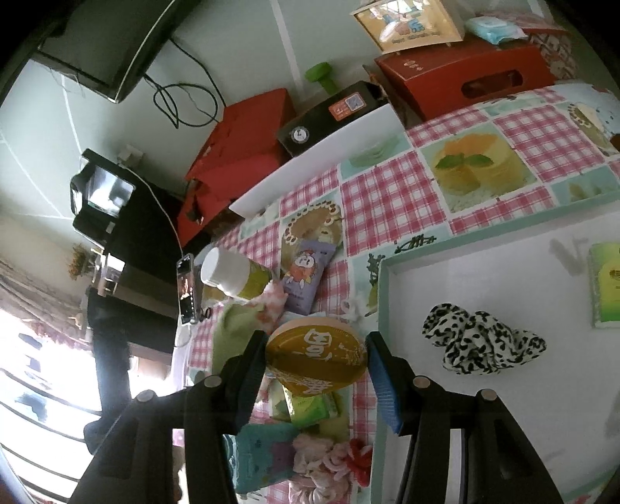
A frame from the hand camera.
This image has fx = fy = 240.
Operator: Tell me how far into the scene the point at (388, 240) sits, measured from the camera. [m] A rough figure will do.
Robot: 0.25 meters
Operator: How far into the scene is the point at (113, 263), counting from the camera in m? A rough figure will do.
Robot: 0.86 meters
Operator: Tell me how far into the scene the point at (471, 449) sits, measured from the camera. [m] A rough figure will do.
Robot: 0.05 meters
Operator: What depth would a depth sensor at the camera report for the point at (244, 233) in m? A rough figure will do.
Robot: 0.46 meters
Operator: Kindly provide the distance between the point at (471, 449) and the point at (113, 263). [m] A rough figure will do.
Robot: 1.32 meters
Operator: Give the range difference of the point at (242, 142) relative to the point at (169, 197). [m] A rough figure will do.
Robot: -0.28 meters
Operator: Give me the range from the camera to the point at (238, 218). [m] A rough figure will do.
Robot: 0.70 meters
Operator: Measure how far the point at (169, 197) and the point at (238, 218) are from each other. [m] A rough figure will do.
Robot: 0.30 meters
